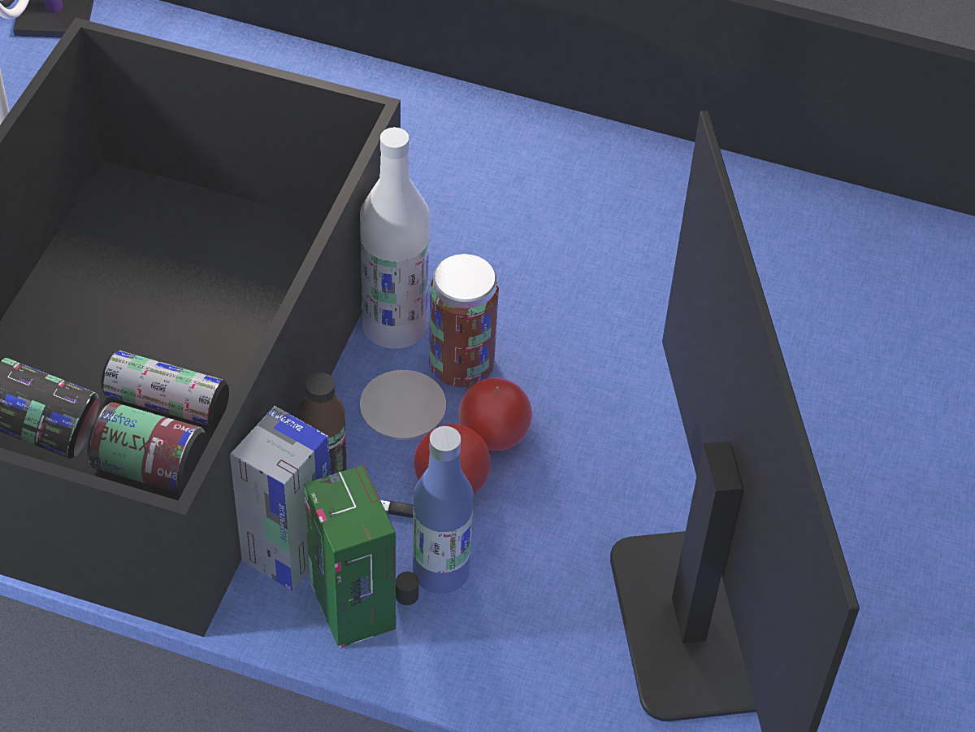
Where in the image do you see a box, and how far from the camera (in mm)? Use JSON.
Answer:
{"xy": [277, 494], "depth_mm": 1896}

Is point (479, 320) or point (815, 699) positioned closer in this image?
point (815, 699)

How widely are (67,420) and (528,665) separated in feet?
1.759

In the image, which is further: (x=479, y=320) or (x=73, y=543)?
(x=479, y=320)

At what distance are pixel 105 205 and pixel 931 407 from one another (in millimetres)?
1013

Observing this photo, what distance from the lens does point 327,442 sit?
1.921 m

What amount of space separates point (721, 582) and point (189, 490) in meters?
0.577

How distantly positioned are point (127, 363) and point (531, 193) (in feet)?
1.854

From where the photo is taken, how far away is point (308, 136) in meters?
2.253

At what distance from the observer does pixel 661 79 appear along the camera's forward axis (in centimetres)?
240.7

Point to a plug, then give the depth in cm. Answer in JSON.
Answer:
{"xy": [398, 508], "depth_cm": 208.5}

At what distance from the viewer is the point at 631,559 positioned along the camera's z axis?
2052 millimetres

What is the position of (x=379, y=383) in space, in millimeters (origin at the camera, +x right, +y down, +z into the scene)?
(-122, 20, 2197)

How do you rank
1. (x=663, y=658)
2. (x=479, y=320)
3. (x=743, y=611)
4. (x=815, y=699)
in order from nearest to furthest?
(x=815, y=699), (x=743, y=611), (x=663, y=658), (x=479, y=320)

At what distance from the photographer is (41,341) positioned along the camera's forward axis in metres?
2.220

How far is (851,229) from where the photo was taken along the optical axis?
2380 millimetres

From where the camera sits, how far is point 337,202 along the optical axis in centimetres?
207.6

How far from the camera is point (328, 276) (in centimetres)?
208.2

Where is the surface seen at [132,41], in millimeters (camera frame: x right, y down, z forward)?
(-409, -374, 2227)
